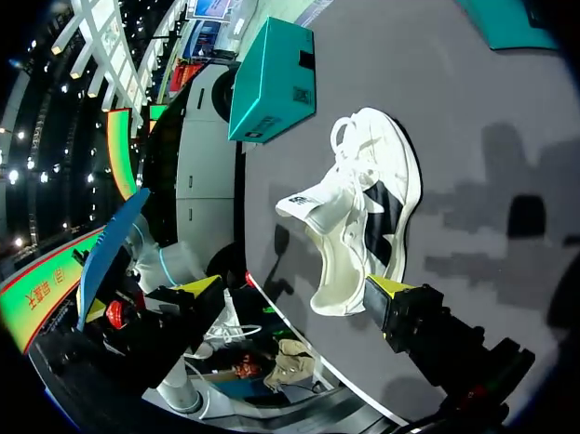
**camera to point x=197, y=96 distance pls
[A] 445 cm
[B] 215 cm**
[B]

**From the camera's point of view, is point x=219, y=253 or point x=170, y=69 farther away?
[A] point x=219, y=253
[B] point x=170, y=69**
[B]

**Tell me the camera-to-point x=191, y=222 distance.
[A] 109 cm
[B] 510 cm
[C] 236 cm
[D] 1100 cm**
[C]

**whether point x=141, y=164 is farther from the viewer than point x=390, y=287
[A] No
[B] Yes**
[B]

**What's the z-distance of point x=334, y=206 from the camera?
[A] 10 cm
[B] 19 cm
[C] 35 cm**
[B]

